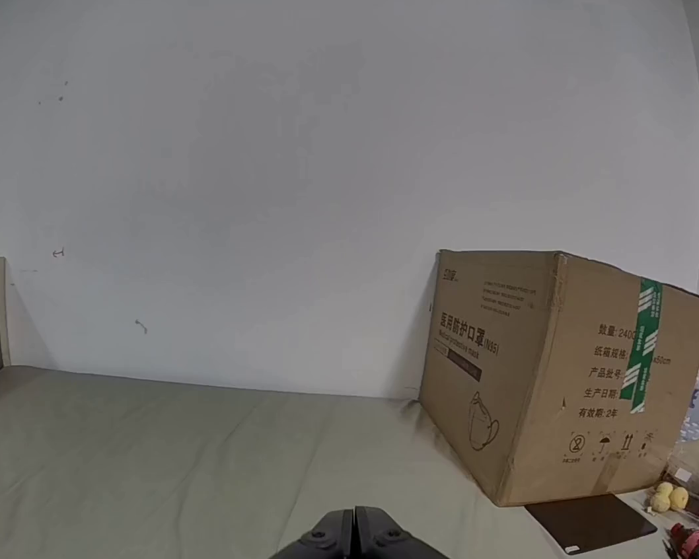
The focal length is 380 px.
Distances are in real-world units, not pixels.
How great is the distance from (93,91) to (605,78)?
1882mm

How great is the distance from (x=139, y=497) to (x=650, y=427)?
104.5 cm

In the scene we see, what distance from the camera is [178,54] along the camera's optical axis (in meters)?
1.01

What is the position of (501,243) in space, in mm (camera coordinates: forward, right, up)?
(1186, 501, 132)

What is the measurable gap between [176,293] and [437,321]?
795mm

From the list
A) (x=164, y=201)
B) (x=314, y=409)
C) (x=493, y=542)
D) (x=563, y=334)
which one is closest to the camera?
(x=493, y=542)

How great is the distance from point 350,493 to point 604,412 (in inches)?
20.58

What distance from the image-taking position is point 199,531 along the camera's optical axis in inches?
17.33

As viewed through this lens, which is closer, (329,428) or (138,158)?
(329,428)

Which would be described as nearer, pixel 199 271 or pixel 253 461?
pixel 253 461

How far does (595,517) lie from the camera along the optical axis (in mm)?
531

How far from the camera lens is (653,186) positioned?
1258 millimetres

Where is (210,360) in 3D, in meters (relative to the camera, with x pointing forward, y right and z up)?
(1.089, -0.431, -0.238)

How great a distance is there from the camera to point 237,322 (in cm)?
109.4

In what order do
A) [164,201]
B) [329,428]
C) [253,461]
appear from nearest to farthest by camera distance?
[253,461] → [329,428] → [164,201]

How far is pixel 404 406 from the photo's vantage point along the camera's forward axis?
1082 millimetres

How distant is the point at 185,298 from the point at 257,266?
0.24 metres

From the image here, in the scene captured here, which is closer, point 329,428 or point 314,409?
point 329,428

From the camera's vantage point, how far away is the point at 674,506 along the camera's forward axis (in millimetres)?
514

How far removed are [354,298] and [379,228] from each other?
0.738 ft

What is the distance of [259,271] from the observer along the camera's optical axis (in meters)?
1.09

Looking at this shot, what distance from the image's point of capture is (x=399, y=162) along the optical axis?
3.696 ft

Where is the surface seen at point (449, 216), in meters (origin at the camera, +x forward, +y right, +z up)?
(1.157, 0.312, 0.205)
